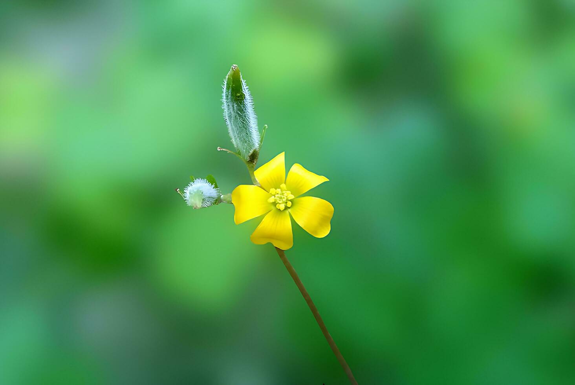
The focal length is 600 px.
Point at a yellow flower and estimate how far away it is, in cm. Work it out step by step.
Pixel: (282, 203)
Edges: (231, 195), (333, 212)
Apparent span = √((333 - 231)² + (212 - 195)²) = 103 px
Actual span ≈ 1.2 cm
Distance = focal length × actual span / apparent span = 600 × 1.2 / 103 = 7.0 cm
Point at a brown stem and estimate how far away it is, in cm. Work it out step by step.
Pixel: (317, 315)
Edges: (276, 247), (356, 384)
Apparent span = √((356 - 276)² + (384 - 247)²) = 159 px
Actual span ≈ 1.9 cm
Distance = focal length × actual span / apparent span = 600 × 1.9 / 159 = 7.2 cm
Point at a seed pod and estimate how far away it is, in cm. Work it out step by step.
Pixel: (240, 116)
Edges: (232, 65), (251, 162)
Apparent span = √((251 - 232)² + (162 - 65)²) = 99 px
Actual span ≈ 1.1 cm
Distance = focal length × actual span / apparent span = 600 × 1.1 / 99 = 6.7 cm
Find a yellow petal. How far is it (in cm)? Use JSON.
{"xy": [313, 215], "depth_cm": 7.2}
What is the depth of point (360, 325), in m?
0.092
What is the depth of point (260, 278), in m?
0.096
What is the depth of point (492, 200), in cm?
9.8
